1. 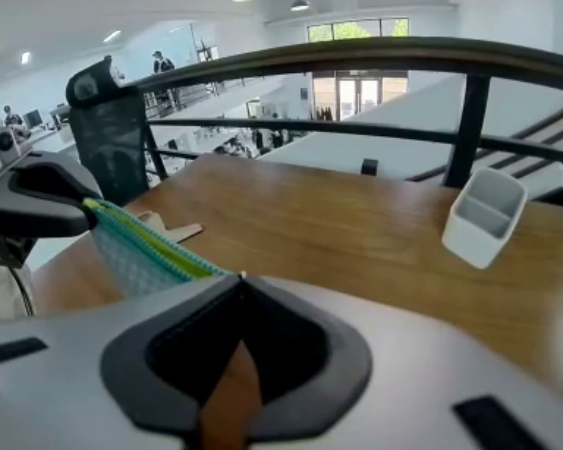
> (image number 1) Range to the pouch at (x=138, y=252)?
5.1 inches
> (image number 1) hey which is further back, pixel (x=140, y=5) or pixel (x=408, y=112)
Pixel (x=140, y=5)
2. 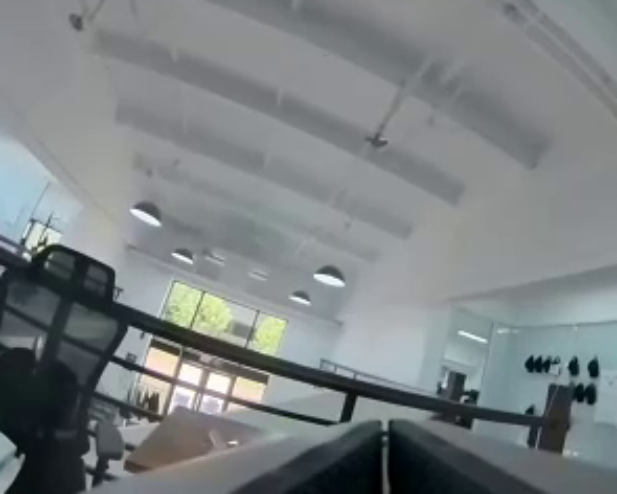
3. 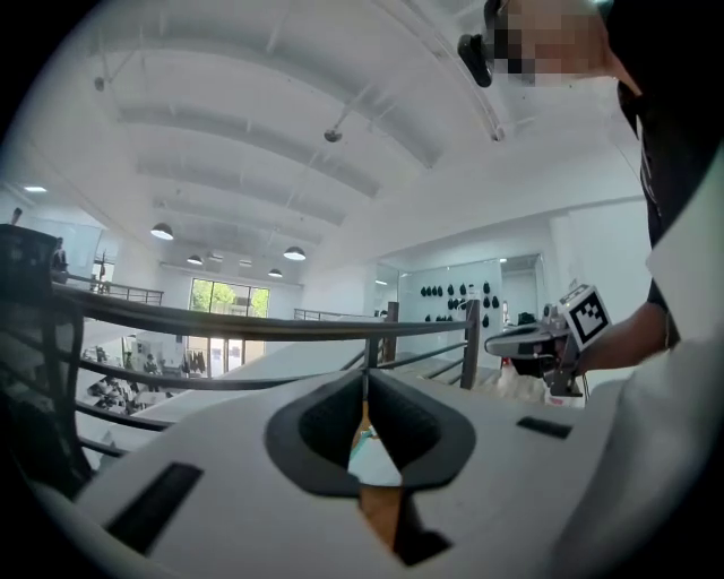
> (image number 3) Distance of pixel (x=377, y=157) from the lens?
104.9 inches
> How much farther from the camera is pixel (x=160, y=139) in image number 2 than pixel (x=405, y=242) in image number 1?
192.7 inches
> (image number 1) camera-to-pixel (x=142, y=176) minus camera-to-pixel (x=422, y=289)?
20.2 inches
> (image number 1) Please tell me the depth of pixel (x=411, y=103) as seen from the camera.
62.5 inches
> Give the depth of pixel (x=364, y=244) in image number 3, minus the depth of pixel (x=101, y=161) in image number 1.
117.1 inches
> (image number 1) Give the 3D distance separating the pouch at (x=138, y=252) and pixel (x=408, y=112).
83.4 inches
